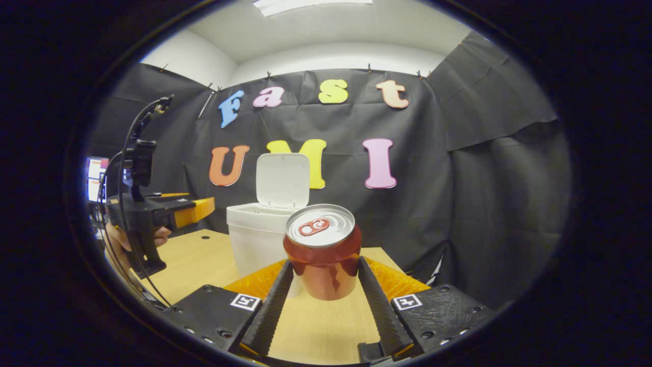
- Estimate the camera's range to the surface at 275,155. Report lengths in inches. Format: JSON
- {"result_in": 20.8}
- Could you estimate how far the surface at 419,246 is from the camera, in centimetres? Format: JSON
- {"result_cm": 77.3}
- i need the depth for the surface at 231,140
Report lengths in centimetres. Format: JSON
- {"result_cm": 92.4}
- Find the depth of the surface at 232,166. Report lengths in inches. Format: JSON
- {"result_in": 35.8}
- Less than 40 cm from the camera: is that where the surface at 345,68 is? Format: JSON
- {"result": false}
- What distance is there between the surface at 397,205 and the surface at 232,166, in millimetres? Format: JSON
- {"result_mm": 1025}
